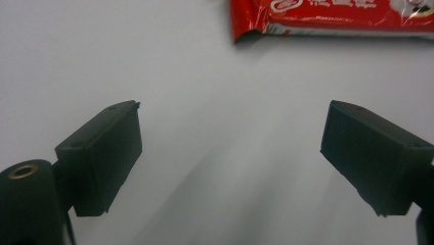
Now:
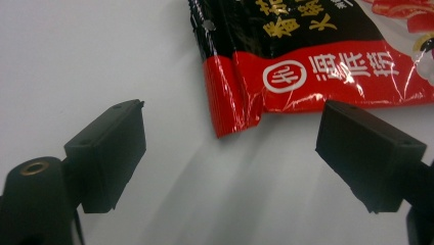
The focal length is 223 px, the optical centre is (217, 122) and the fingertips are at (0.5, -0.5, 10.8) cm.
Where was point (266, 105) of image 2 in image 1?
[271, 15]
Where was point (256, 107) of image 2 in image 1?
[263, 15]
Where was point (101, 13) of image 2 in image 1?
out of view
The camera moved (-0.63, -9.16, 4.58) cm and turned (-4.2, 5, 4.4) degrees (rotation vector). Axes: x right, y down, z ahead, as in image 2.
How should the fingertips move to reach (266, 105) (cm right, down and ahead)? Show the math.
Same point in image 1: (271, 15)
Lens distortion: small
Without the rotation = (271, 15) rotated by (4.2, -5, -4.4) degrees = (243, -7)
Parallax in y = -7 - 105 = -112 px
Pixels from centre = -7 - 122 = -129 px
Depth = (focal length × move down - pixels from centre × move ahead) / parallax = (223 × (-9.16) - (-129) × 4.58) / (-112) = (-2042.68 - (-590.82)) / (-112) = -1451.86 / (-112) = 13.0 cm
Right of the camera = (x - centre x) × depth / focal length = (266 - 217) × 13.0 / 223 = 2.9 cm
Down from the camera = (y - centre y) × depth / focal length = (105 - 122) × 13.0 / 223 = -1.0 cm
From the fingertips = (right, down, depth) - fingertips = (2.9, -1.0, 13.0) - (0.5, -0.5, 10.8) = (2.4, -0.5, 2.2) cm
Between the fingers? no
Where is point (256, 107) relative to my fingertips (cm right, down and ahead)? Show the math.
Same point in image 1: (263, 15)
Lens distortion: small
Without the rotation = (263, 15) rotated by (4.2, -5, -4.4) degrees = (235, -7)
Parallax in y = -7 - 107 = -114 px
Pixels from centre = -7 - 122 = -129 px
Depth = (focal length × move down - pixels from centre × move ahead) / parallax = (223 × (-9.16) - (-129) × 4.58) / (-114) = (-2042.68 - (-590.82)) / (-114) = -1451.86 / (-114) = 12.7 cm
Right of the camera = (x - centre x) × depth / focal length = (256 - 217) × 12.7 / 223 = 2.2 cm
Down from the camera = (y - centre y) × depth / focal length = (107 - 122) × 12.7 / 223 = -0.9 cm
From the fingertips = (right, down, depth) - fingertips = (2.2, -0.9, 12.7) - (0.5, -0.5, 10.8) = (1.7, -0.4, 1.9) cm
Between the fingers? no
